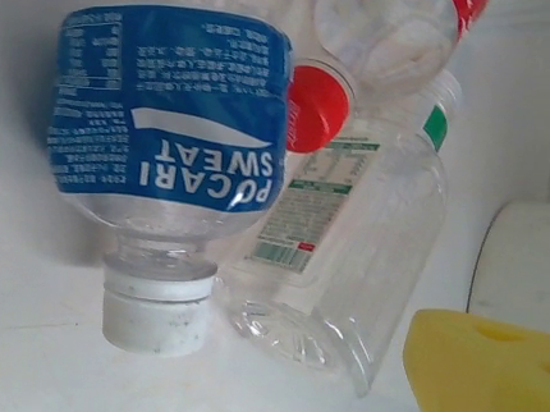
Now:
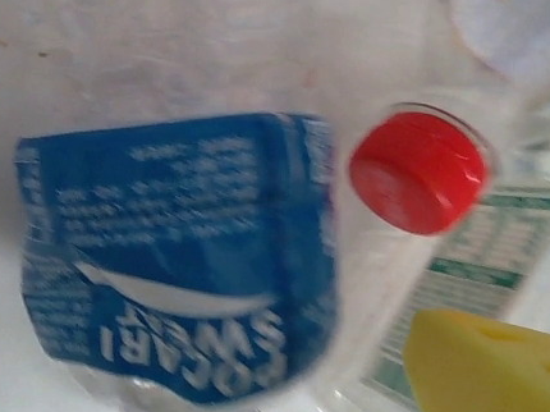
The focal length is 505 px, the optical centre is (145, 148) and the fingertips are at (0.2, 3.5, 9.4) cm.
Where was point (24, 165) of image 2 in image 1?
[99, 27]
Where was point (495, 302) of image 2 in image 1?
[336, 202]
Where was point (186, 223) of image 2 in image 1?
[230, 82]
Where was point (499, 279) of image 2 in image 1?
[338, 189]
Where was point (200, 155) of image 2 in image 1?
[245, 38]
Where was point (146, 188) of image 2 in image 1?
[211, 53]
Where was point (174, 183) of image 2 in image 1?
[228, 53]
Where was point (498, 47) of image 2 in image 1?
[337, 46]
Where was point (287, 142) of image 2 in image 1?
[284, 49]
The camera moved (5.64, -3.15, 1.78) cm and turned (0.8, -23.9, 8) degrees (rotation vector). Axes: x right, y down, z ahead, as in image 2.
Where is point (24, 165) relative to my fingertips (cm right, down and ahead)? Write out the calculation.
Match in image 1: (99, 27)
Lens distortion: small
With the camera's turn undone = (99, 27) rotated by (-0.8, 23.9, -8) degrees = (298, 22)
Shift in x = 298 - 24 = 274 px
Pixels from centre = 298 - 145 = 153 px
Depth = (focal length * move right - pixels from centre * move ahead) / shift = (505 * 5.64 - 153 * 1.78) / 274 = (2848.2 - 272.34) / 274 = 2575.86 / 274 = 9.4 cm
Right of the camera = (x - centre x) * depth / focal length = (24 - 145) * 9.4 / 505 = -2.3 cm
Down from the camera = (y - centre y) * depth / focal length = (165 - 148) * 9.4 / 505 = 0.3 cm
Offset = (right, down, depth) - fingertips = (-2.3, 0.3, 9.4) - (0.2, 3.5, 9.4) = (-2.5, -3.2, 0.0) cm
Would closing now pinch that exact spot? no
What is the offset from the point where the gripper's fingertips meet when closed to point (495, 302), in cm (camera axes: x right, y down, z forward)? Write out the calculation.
Match in image 1: (336, 202)
Lens distortion: small
With the camera's turn undone = (336, 202) rotated by (-0.8, 23.9, -8) degrees = (652, 174)
Shift in x = 652 - 495 = 157 px
Pixels from centre = 652 - 145 = 507 px
Depth = (focal length * move right - pixels from centre * move ahead) / shift = (505 * 5.64 - 507 * 1.78) / 157 = (2848.2 - 902.46) / 157 = 1945.74 / 157 = 12.4 cm
Right of the camera = (x - centre x) * depth / focal length = (495 - 145) * 12.4 / 505 = 8.6 cm
Down from the camera = (y - centre y) * depth / focal length = (302 - 148) * 12.4 / 505 = 3.8 cm
Offset = (right, down, depth) - fingertips = (8.6, 3.8, 12.4) - (0.2, 3.5, 9.4) = (8.4, 0.3, 3.0) cm
Would closing now pinch that exact spot? no
